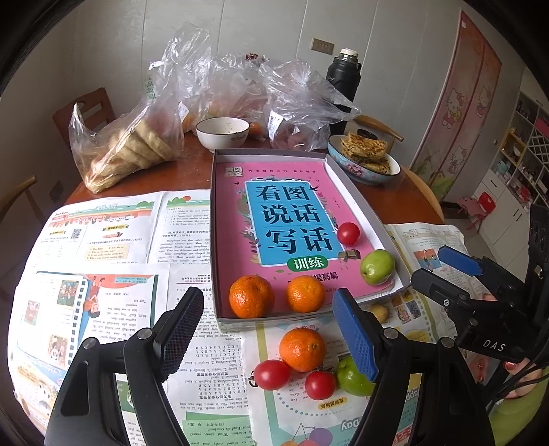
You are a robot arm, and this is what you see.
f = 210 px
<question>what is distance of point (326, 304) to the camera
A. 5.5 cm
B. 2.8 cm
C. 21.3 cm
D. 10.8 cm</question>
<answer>C</answer>
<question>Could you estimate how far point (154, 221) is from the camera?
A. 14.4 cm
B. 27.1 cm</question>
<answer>B</answer>
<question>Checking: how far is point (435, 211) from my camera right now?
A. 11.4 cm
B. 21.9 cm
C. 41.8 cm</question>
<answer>C</answer>
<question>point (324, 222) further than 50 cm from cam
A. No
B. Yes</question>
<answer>A</answer>
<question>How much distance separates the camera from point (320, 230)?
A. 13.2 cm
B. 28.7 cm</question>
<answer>B</answer>
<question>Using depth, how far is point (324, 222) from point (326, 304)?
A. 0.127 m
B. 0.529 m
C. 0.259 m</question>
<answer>A</answer>
